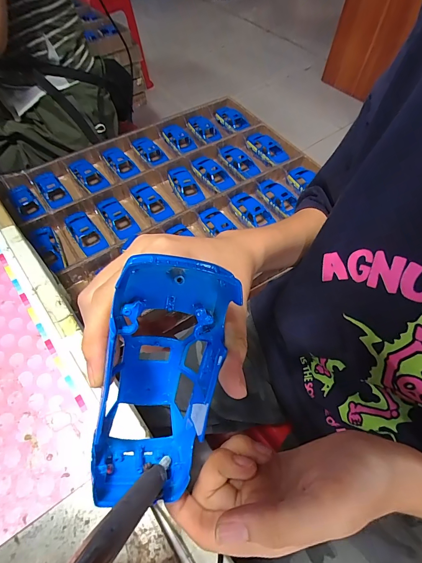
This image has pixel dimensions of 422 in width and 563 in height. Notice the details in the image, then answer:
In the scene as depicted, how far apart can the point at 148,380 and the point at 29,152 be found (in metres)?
0.747

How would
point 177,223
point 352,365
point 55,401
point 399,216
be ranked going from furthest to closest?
point 177,223, point 352,365, point 55,401, point 399,216

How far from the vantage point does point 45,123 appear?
27.58 inches

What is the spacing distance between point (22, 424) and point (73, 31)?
2.435 feet

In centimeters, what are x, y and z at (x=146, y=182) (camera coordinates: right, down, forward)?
(-14.2, -21.8, 66.1)

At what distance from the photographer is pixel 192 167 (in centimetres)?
70.1

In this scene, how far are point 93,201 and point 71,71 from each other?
0.311m

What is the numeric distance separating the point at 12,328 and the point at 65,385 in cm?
7.6

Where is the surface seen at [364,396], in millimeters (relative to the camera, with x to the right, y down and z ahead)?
(162, 121, 315)

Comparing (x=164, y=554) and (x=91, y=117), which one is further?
(x=91, y=117)

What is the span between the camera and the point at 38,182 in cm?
65.0

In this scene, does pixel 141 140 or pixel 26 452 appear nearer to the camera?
pixel 26 452

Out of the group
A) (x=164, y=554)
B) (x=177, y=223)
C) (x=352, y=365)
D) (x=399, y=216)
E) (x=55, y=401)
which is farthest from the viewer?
(x=177, y=223)

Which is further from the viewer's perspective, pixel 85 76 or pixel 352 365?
pixel 85 76

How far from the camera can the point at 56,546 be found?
0.186 meters

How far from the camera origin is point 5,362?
0.827ft

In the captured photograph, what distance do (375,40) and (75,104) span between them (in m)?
1.967

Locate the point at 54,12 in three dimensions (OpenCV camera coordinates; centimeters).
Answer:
(-29.0, -49.9, 55.6)

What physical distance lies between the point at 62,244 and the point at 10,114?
42.2 cm

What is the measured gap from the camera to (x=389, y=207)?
216 millimetres

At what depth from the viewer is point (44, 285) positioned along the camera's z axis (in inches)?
11.51

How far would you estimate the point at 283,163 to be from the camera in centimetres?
69.7

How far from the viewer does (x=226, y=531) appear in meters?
0.130
